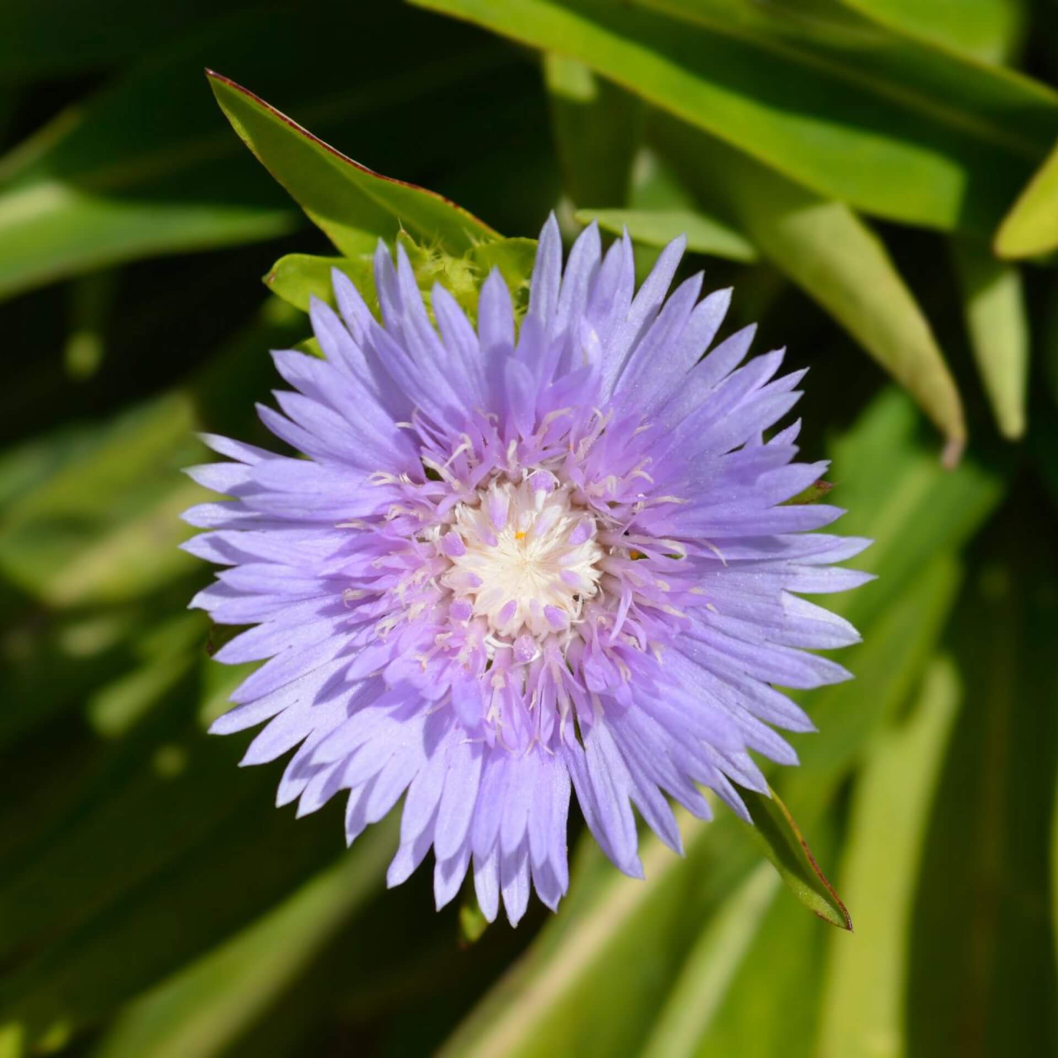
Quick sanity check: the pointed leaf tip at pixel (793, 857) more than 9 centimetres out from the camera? yes
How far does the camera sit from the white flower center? Its depth is about 17.9 centimetres.
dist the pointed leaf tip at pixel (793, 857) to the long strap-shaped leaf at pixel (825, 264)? About 7.1 centimetres.
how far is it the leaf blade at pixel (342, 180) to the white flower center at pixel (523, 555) ~4.5 centimetres
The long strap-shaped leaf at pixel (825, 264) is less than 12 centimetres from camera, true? no
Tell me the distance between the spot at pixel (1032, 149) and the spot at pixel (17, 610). Roughly 15.6 centimetres.
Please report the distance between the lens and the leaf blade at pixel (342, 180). About 15.9 centimetres.
